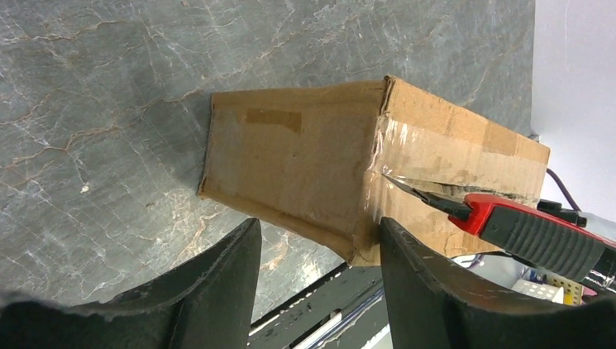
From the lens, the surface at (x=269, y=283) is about 32.4cm away.
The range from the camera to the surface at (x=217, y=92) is 26.6cm.
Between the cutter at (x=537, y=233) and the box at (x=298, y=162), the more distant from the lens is the box.
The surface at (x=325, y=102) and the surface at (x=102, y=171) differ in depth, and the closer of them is the surface at (x=325, y=102).
